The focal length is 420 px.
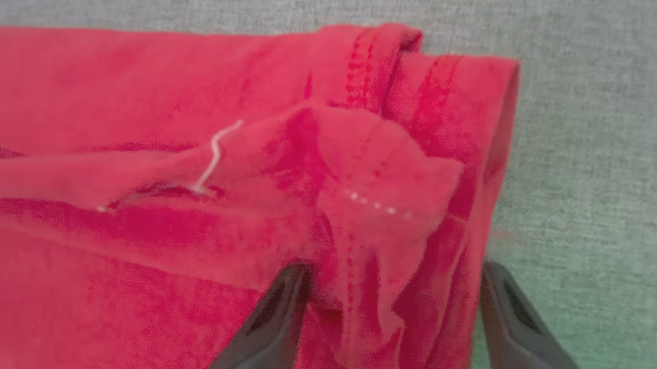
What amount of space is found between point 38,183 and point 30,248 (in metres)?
0.02

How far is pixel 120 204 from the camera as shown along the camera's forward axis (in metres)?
0.12

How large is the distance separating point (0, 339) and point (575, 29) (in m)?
0.19

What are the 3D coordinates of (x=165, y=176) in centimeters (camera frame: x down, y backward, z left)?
(-0.2, -11.0, 4.0)

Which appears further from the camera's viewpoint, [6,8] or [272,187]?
[6,8]

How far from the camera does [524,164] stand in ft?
0.33

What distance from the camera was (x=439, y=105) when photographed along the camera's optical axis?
3.55 inches

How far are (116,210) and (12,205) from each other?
0.04 metres

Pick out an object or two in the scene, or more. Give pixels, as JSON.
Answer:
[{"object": "crumpled red hem", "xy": [384, 186]}]

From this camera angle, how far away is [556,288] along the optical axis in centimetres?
9.4

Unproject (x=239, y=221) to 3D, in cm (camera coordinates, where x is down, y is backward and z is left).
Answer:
(1.0, -10.8, 2.2)

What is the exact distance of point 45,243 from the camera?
12.9 cm

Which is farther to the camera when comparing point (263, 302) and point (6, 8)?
point (6, 8)

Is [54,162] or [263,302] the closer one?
[263,302]

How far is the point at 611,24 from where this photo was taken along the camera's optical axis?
102 mm

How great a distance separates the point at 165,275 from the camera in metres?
0.12

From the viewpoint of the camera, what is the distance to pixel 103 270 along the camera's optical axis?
0.12 m

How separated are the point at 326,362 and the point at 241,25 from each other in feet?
0.32
